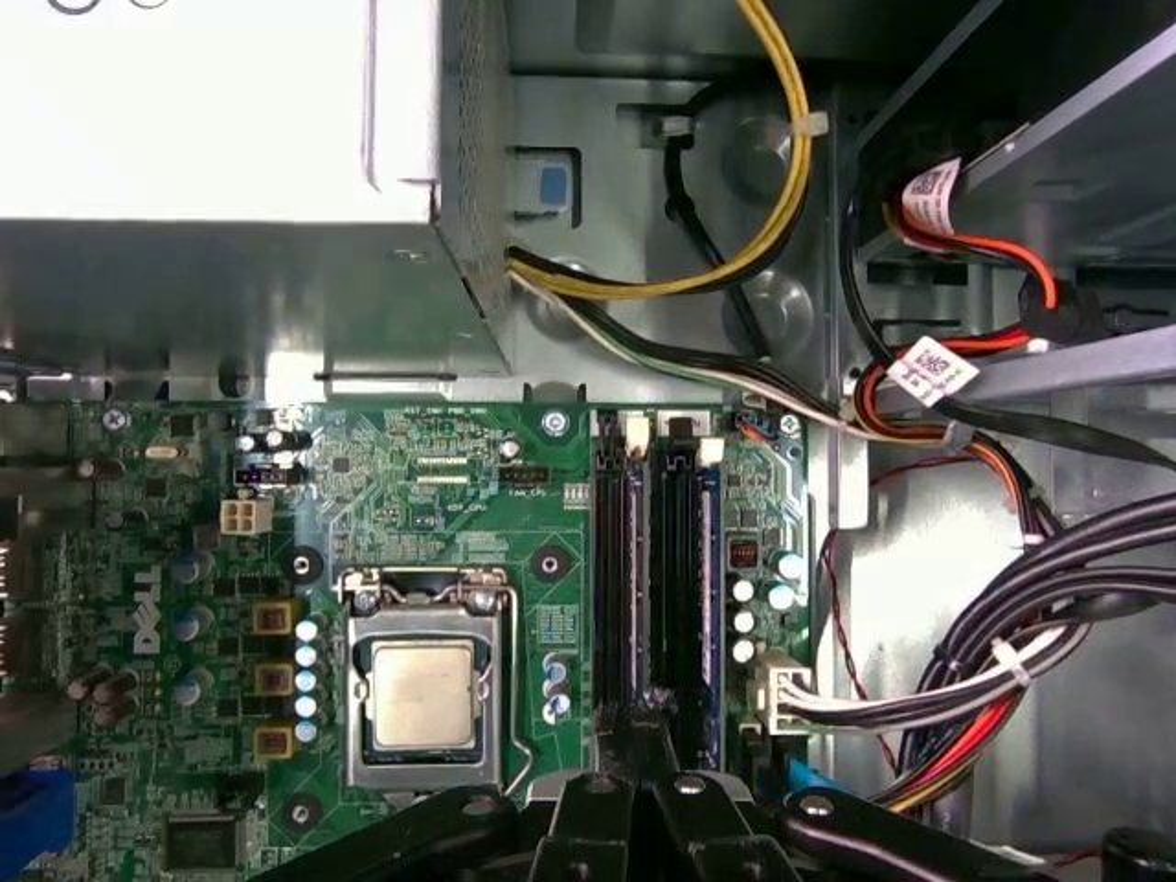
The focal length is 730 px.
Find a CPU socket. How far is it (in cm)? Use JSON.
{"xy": [423, 653], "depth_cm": 21.4}
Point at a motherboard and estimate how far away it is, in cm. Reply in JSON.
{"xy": [313, 616], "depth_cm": 21.8}
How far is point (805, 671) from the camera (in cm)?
20.2
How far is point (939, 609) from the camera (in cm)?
24.4
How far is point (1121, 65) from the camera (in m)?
0.124
